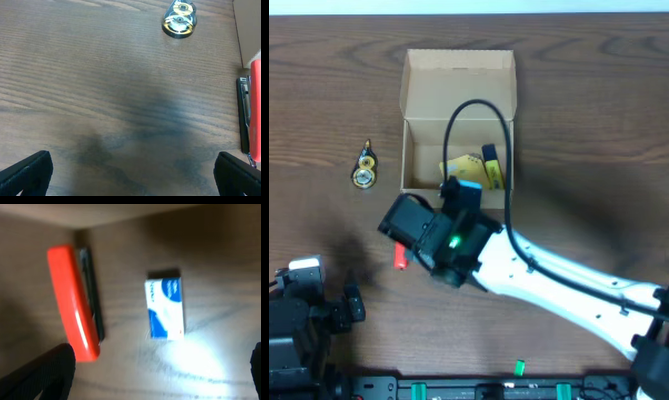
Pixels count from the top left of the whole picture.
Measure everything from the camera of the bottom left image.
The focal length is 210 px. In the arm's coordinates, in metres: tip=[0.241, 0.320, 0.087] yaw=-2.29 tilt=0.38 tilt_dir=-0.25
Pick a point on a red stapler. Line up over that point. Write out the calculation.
Red stapler: at (73, 300)
Going straight down, the gripper lands at: (178, 316)
Gap right in the picture ≈ -0.082 m
Gap up in the picture ≈ 0.013 m
Picture right, in the arm's axes = (cos(yaw), sin(yaw)) = (cos(-2.29), sin(-2.29)) = (-0.659, -0.752)
Picture up, in the arm's axes = (-sin(yaw), cos(yaw)) = (0.752, -0.659)
Move = gap right × picture right + gap up × picture up = -0.082 × (-0.659, -0.752) + 0.013 × (0.752, -0.659) = (0.064, 0.053) m
Goal = tip + move = (0.241, 0.320) + (0.064, 0.053) = (0.305, 0.373) m
Distance to move = √(0.064² + 0.053²) = 0.083 m
Lined up to begin with (within 0.02 m)? 0.083 ≥ 0.02, so no
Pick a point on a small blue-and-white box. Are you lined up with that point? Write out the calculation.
Small blue-and-white box: at (166, 307)
Going straight down, the gripper lands at: (178, 316)
Gap right in the picture ≈ -0.010 m
Gap up in the picture ≈ 0.007 m
Picture right, in the arm's axes = (cos(yaw), sin(yaw)) = (cos(-2.29), sin(-2.29)) = (-0.659, -0.752)
Picture up, in the arm's axes = (-sin(yaw), cos(yaw)) = (0.752, -0.659)
Move = gap right × picture right + gap up × picture up = -0.010 × (-0.659, -0.752) + 0.007 × (0.752, -0.659) = (0.012, 0.003) m
Goal = tip + move = (0.241, 0.320) + (0.012, 0.003) = (0.253, 0.323) m
Distance to move = √(0.012² + 0.003²) = 0.012 m
Lined up (within 0.02 m)? 0.012 < 0.02, so yes
